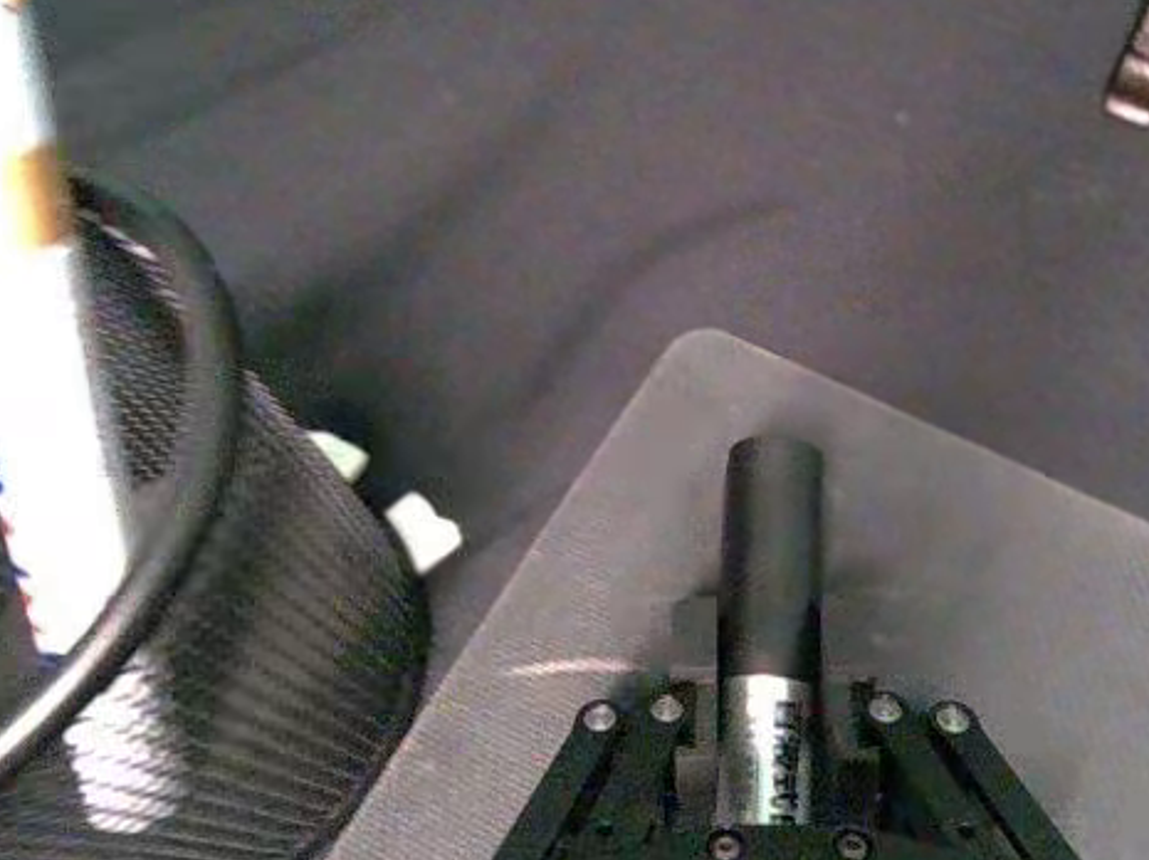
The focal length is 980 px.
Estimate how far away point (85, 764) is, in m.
0.11
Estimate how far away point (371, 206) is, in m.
0.25
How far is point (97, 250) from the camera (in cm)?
12.6
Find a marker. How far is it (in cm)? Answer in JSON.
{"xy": [774, 579], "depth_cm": 15.8}
